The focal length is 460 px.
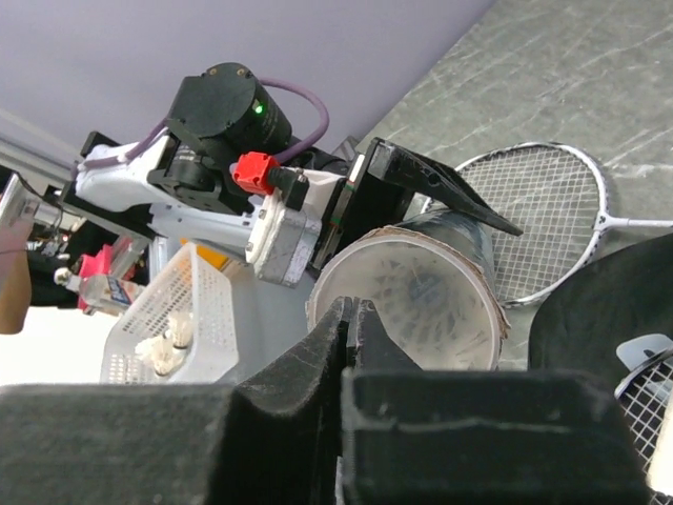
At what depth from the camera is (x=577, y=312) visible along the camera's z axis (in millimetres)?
407

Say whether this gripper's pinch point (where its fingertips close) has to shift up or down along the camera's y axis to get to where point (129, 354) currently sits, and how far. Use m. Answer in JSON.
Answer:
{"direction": "down", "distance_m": 0.202}

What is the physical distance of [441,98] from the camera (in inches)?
26.96

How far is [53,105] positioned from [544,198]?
671 mm

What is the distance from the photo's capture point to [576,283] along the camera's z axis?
417 mm

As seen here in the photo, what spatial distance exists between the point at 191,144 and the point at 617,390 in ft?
1.260

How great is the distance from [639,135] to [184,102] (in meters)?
0.433

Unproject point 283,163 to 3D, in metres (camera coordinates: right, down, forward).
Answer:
(-0.036, -0.062, 0.323)

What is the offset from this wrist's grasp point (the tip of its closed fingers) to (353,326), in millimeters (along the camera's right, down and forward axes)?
(-2, 0, -37)

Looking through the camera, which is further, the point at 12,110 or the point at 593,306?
the point at 12,110

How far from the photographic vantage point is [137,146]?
17.40 inches

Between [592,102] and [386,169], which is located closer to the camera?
[386,169]

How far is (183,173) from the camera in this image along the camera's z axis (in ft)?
1.238

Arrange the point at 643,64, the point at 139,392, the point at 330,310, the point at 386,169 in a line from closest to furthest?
1. the point at 139,392
2. the point at 330,310
3. the point at 386,169
4. the point at 643,64

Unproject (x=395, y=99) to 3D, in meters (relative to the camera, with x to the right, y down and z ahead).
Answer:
(0.103, -0.263, 0.776)

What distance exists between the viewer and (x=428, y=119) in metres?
0.688

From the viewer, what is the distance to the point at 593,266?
411 mm

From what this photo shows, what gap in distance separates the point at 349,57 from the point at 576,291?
1.621 feet

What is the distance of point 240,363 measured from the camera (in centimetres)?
80.1

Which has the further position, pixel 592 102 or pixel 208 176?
pixel 592 102

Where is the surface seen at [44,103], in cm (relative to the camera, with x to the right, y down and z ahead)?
(-40.6, -20.8, 66.6)

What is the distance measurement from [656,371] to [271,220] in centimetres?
33.3

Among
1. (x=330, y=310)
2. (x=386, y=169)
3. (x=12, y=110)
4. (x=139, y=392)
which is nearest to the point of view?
(x=139, y=392)

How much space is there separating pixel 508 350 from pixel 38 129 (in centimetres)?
70.8

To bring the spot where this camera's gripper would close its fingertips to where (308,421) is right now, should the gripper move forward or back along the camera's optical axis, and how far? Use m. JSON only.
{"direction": "back", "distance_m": 0.099}

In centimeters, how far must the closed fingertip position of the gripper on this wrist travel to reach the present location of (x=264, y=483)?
10.5

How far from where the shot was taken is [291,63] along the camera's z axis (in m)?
0.695
